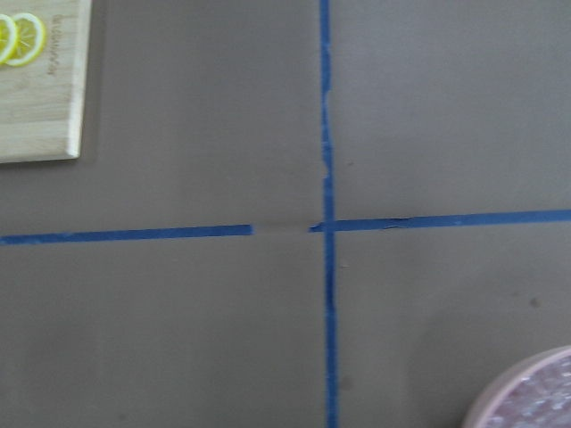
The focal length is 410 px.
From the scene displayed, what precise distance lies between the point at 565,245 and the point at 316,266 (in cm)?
21.4

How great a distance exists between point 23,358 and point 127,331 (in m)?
0.121

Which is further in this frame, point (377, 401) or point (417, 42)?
point (417, 42)

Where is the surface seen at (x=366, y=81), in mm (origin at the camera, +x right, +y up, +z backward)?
(78, 128, -401)

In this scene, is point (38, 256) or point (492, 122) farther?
point (38, 256)

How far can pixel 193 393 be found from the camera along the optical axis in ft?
1.277

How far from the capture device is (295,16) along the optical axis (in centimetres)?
42.4

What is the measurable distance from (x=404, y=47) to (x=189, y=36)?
0.224 m

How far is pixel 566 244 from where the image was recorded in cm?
34.9

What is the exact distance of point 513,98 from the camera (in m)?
0.373

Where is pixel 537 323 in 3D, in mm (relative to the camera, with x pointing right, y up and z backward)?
(212, -93, -346)

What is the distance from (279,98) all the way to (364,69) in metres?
0.087

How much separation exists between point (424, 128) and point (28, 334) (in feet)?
1.475

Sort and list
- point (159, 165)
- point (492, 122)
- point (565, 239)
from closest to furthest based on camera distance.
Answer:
point (565, 239)
point (492, 122)
point (159, 165)

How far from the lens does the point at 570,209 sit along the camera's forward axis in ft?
1.154

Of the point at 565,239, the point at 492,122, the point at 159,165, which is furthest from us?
the point at 159,165

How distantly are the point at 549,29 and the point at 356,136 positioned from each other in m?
0.199

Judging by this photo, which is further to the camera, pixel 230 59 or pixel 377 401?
pixel 230 59

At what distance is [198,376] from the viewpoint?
39.1cm

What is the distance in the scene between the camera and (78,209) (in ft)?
1.426

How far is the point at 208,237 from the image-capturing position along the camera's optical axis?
408mm

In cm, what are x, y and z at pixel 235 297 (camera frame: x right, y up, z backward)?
(-4.9, -8.1, -39.5)

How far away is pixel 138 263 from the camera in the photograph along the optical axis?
1.366ft
